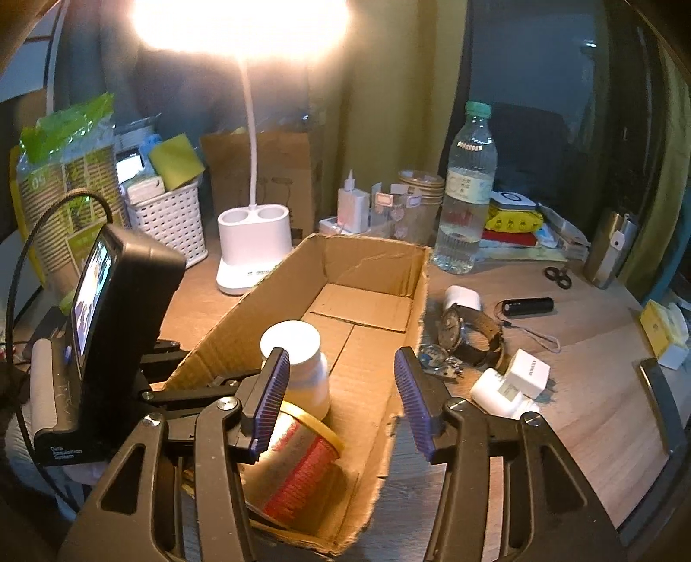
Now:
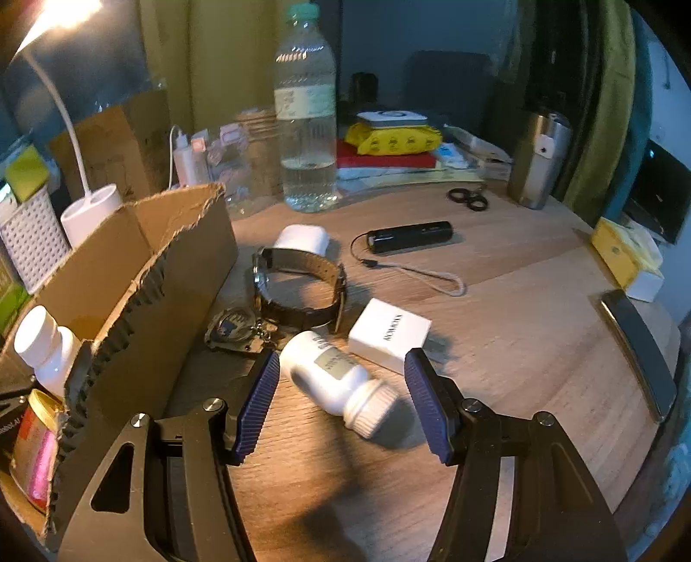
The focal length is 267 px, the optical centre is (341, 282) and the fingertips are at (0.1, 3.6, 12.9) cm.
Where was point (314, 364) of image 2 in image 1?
[496, 391]
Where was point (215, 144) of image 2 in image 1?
[402, 204]
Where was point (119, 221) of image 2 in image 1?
[309, 247]
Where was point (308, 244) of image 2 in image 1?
[473, 304]
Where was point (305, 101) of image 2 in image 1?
[477, 190]
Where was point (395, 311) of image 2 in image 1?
[532, 358]
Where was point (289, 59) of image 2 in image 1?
[468, 150]
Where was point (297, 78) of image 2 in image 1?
[473, 169]
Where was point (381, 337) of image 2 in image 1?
[527, 373]
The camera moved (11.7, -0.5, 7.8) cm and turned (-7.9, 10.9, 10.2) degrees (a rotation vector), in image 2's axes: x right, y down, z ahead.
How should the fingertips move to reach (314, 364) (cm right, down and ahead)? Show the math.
In image 1: (496, 391)
Lens distortion: too large to triangulate
Depth ≈ 12.4 cm
Right of the camera = (x - centre x) · depth / focal length = (314 - 341) · 12.4 / 267 = -1.3 cm
Down from the camera = (y - centre y) · depth / focal length = (364 - 282) · 12.4 / 267 = 3.8 cm
Offset = (right, down, depth) - fingertips = (-1.3, 3.8, 12.4) - (0.1, 3.6, 12.9) = (-1.4, 0.2, -0.5) cm
Between the fingers? yes
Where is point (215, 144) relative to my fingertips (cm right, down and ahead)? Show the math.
In image 1: (402, 204)
Lens distortion: too large to triangulate
Depth ≈ 21.4 cm
Right of the camera ≈ -12.4 cm
Down from the camera ≈ -13.5 cm
Offset = (right, down, depth) - fingertips = (-12.4, -13.5, 21.4) - (0.1, 3.6, 12.9) = (-12.5, -17.1, 8.5) cm
Between the fingers? no
